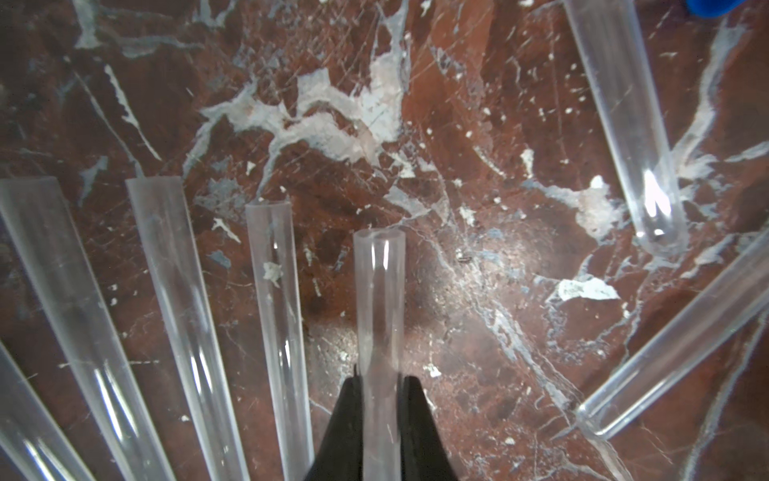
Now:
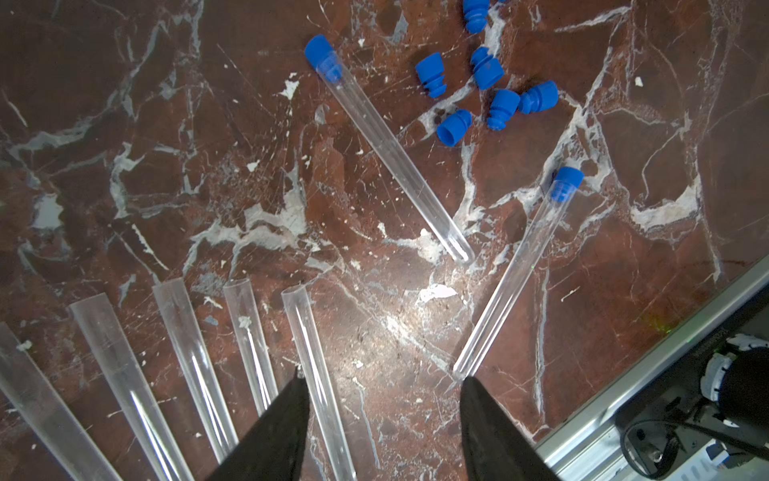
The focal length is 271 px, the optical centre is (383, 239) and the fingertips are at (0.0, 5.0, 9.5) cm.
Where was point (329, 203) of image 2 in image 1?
[448, 94]
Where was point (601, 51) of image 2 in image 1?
out of view
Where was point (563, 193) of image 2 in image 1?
out of view
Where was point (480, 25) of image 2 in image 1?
out of view
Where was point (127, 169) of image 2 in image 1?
out of view
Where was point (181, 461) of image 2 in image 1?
[157, 449]
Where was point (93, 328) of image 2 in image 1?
[33, 231]
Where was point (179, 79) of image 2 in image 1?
out of view
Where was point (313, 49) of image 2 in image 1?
out of view
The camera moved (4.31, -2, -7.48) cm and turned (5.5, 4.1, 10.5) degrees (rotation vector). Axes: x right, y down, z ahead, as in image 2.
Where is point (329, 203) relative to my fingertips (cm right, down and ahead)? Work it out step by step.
Same point in image 1: (448, 94)
Lens distortion: small
Without the rotation = (448, 94) rotated by (-5.5, -4.1, -10.5) degrees = (402, 120)
Disparity in y = 120 - 203 = -83 px
Pixels from centre = 120 - 239 = -119 px
Depth = (focal length * move down - pixels from centre * move ahead) / disparity = (271 * (-2) - (-119) * (-7.48)) / (-83) = (-542 - 890.12) / (-83) = -1432.12 / (-83) = 17.3 cm
Right of the camera: about -3.4 cm
Down from the camera: about -2.1 cm
From the fingertips = (right, down, depth) - fingertips = (-3.4, -2.1, 17.3) - (0.0, 5.0, 9.5) = (-3.4, -7.1, 7.8) cm
Between the fingers? no
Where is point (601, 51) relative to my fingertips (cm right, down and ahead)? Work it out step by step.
Same point in image 1: out of view, so can't triangulate
Estimated depth: about 18.8 cm
Right of the camera: about 15.2 cm
Down from the camera: about -12.3 cm
From the fingertips = (right, down, depth) - fingertips = (15.2, -12.3, 18.8) - (0.0, 5.0, 9.5) = (15.2, -17.3, 9.3) cm
Between the fingers? no
